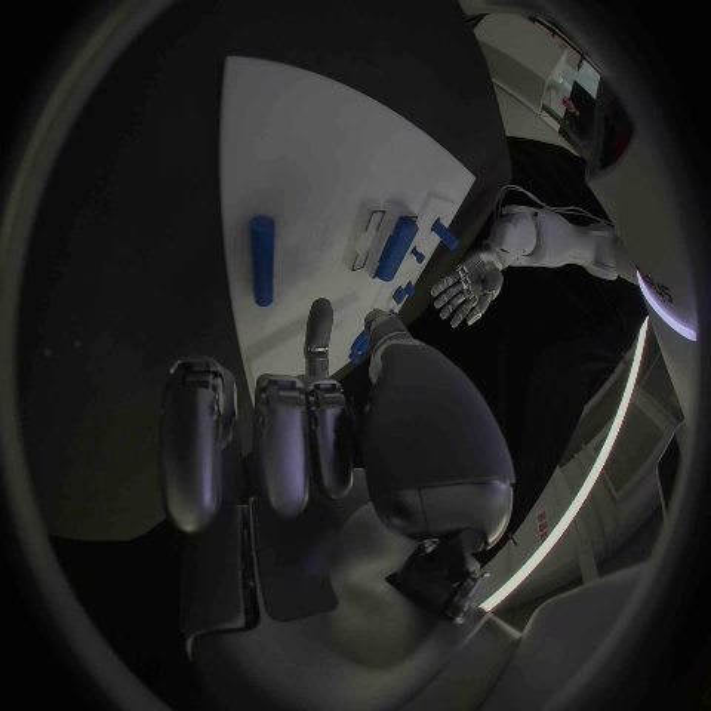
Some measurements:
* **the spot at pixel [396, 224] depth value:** 170 mm
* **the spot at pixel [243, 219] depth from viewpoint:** 92 mm
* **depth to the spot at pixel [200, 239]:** 83 mm
